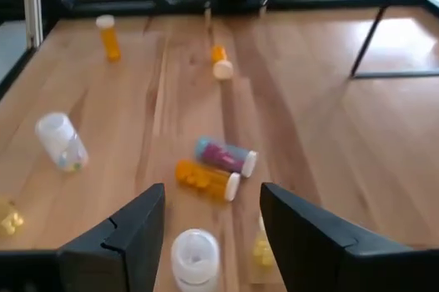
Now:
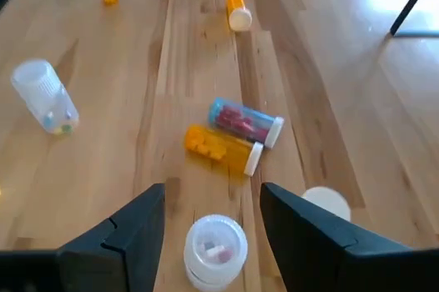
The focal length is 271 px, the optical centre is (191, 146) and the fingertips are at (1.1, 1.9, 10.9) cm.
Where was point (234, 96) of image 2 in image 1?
[217, 134]
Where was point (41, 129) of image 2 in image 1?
[56, 168]
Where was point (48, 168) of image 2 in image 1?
[62, 200]
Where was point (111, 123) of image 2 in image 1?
[114, 161]
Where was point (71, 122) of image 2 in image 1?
[81, 161]
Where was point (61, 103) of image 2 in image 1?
[73, 145]
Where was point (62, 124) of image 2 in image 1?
[74, 163]
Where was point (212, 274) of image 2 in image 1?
[194, 275]
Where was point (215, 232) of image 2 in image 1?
[196, 243]
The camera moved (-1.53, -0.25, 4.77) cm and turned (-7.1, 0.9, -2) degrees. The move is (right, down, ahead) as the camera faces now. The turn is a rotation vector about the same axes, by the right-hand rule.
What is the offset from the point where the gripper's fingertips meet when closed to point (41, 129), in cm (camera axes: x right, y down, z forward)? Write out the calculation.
Same point in image 1: (56, 168)
Lens distortion: small
Without the rotation = (56, 168) rotated by (7.1, -0.9, 2) degrees = (51, 130)
Shift in x = 51 − 41 = 10 px
Pixels from centre = 51 − 191 = -140 px
Depth = (focal length × move right − pixels from centre × move ahead) / shift = (271 × (-1.53) − (-140) × 4.77) / 10 = (-414.63 − (-667.8)) / 10 = 253.17 / 10 = 25.3 cm
Right of the camera = (x − centre x) × depth / focal length = (41 − 191) × 25.3 / 271 = -14.0 cm
Down from the camera = (y − centre y) × depth / focal length = (129 − 146) × 25.3 / 271 = -1.6 cm
Offset = (right, down, depth) − fingertips = (-14.0, -1.6, 25.3) − (1.1, 1.9, 10.9) = (-15.1, -3.5, 14.4) cm
Between the fingers? no
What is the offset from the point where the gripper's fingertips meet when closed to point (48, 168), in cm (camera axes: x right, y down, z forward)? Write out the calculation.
Same point in image 1: (62, 200)
Lens distortion: small
Without the rotation = (62, 200) rotated by (7.1, -0.9, 2) degrees = (58, 161)
Shift in x = 58 − 48 = 10 px
Pixels from centre = 58 − 191 = -133 px
Depth = (focal length × move right − pixels from centre × move ahead) / shift = (271 × (-1.53) − (-133) × 4.77) / 10 = (-414.63 − (-634.41)) / 10 = 219.78 / 10 = 22.0 cm
Right of the camera = (x − centre x) × depth / focal length = (48 − 191) × 22.0 / 271 = -11.6 cm
Down from the camera = (y − centre y) × depth / focal length = (168 − 146) × 22.0 / 271 = 1.8 cm
Offset = (right, down, depth) − fingertips = (-11.6, 1.8, 22.0) − (1.1, 1.9, 10.9) = (-12.7, -0.1, 11.1) cm
Between the fingers? no
